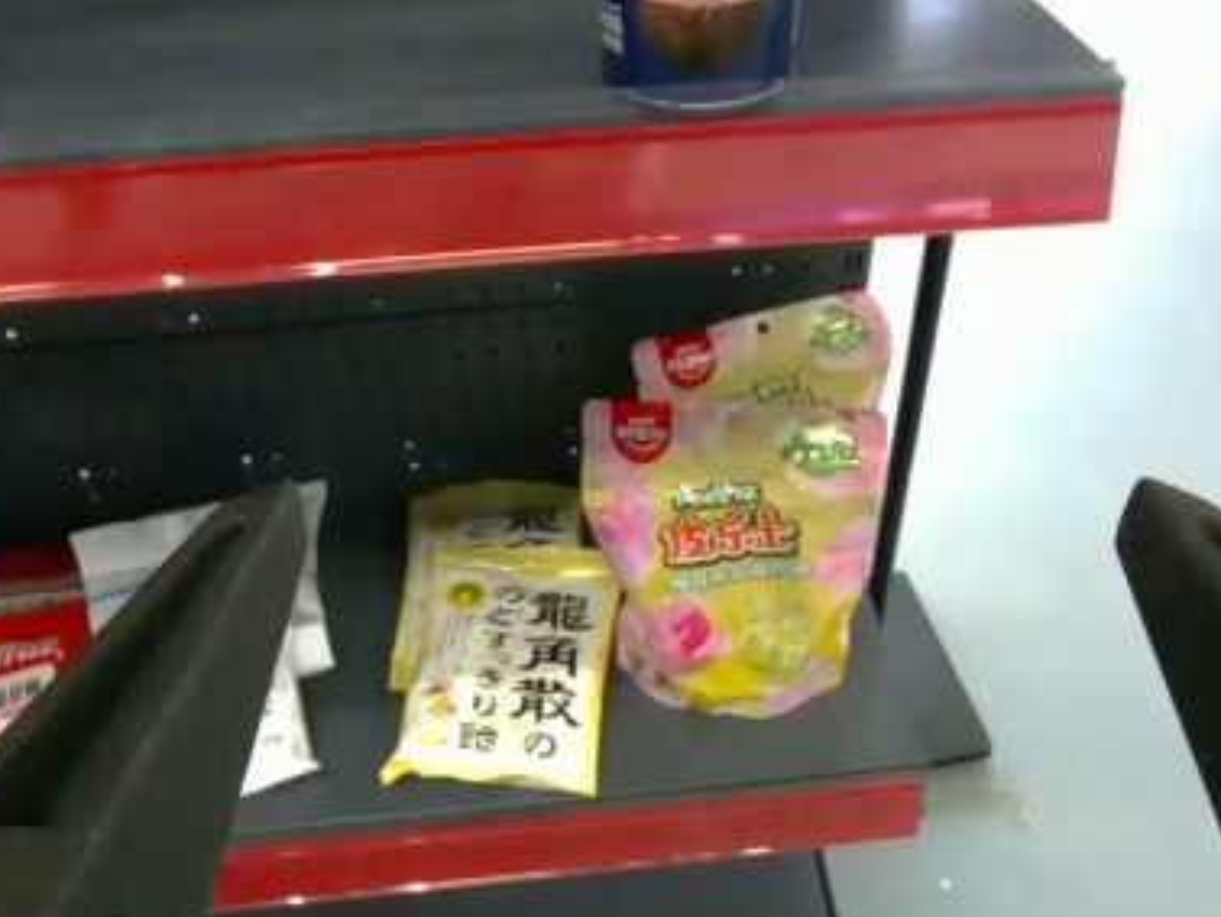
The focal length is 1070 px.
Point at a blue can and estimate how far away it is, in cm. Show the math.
Pixel: (697, 24)
Opposite edges: (604, 38), (795, 38)
Span in pixels = 795 - 604 = 191 px
Real span: about 6.1 cm
Depth = focal length * real span / span in pixels = 1070 * 6.1 / 191 = 34.2 cm
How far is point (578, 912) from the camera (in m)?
1.021
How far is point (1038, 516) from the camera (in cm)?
150.8
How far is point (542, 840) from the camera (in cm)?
65.1
